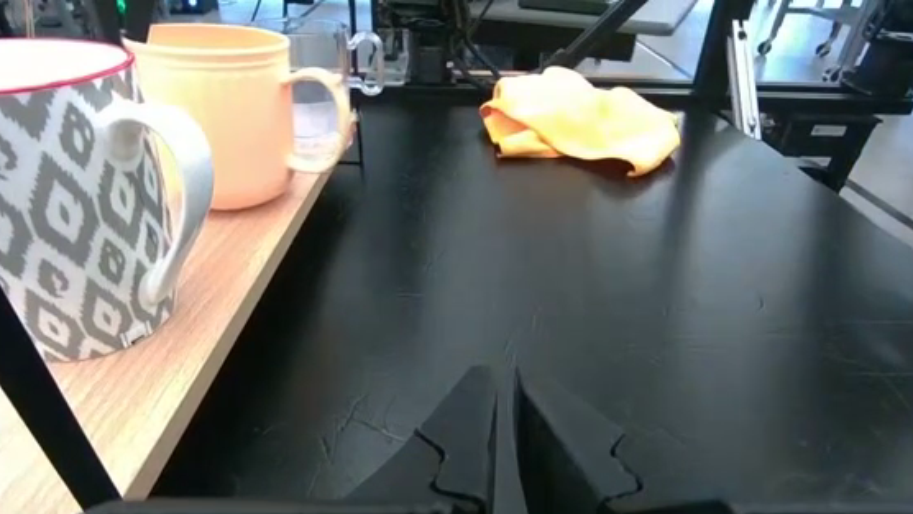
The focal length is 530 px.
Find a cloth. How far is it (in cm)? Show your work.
Location: (552, 117)
Edges: (482, 105), (677, 133)
Span in pixels = sqrt((677 - 482)^2 + (133 - 105)^2) = 197 px
Actual span: about 20.5 cm
Depth = focal length * actual span / span in pixels = 530 * 20.5 / 197 = 55.2 cm
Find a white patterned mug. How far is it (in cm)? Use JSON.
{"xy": [41, 150], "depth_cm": 14.0}
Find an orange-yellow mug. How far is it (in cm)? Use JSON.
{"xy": [212, 66], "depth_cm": 25.2}
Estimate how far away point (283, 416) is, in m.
0.25
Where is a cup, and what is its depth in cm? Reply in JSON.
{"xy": [325, 46], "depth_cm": 32.6}
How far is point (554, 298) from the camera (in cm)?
33.7
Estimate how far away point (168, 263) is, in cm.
17.8
